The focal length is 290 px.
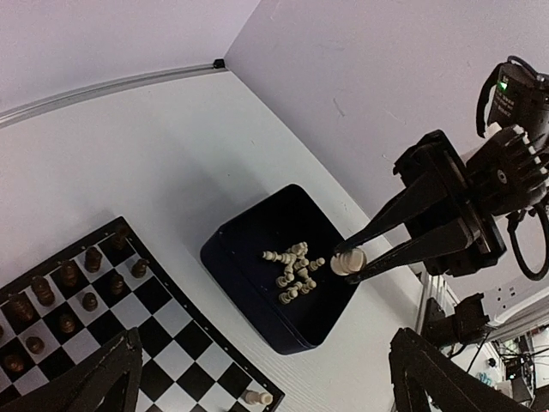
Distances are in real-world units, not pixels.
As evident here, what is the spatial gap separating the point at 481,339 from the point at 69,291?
65.1 cm

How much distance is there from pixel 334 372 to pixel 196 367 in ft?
0.69

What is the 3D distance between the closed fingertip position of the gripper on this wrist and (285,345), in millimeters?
257

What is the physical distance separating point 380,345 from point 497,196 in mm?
387

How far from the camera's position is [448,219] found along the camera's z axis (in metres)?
0.16

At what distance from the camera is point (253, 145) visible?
542 mm

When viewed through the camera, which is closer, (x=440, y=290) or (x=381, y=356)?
(x=381, y=356)

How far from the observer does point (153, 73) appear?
527 millimetres

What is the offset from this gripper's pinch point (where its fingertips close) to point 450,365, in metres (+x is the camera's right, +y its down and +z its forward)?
(0.053, -0.006, -0.030)

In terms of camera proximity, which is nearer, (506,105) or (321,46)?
(506,105)

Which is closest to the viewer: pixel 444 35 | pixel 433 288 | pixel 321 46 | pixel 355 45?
pixel 444 35

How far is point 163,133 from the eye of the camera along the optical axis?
432mm

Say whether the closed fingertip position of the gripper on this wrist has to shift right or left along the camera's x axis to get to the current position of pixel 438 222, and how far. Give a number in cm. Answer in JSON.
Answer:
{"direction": "right", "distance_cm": 11.4}

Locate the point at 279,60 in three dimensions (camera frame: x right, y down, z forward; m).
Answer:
(0.030, -0.323, 0.618)

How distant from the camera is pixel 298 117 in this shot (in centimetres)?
65.6

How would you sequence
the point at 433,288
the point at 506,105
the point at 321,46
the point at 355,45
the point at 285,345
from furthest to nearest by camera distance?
1. the point at 433,288
2. the point at 321,46
3. the point at 355,45
4. the point at 285,345
5. the point at 506,105

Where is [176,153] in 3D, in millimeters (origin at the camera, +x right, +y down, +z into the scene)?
(-137, -73, 426)

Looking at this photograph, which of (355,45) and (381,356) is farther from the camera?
(355,45)

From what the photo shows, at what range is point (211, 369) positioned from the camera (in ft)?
0.88

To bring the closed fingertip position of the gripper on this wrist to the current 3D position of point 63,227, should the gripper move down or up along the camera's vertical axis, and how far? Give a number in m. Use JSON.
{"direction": "up", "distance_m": 0.024}

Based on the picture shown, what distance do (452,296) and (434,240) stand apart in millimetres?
653

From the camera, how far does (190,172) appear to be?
1.381ft

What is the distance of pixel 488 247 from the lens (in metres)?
0.16

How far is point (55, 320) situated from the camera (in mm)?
207

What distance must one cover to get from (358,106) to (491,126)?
1.376 feet

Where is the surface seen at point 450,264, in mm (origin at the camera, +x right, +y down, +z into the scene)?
(139, 48, 186)

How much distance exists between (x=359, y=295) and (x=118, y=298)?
0.39 m
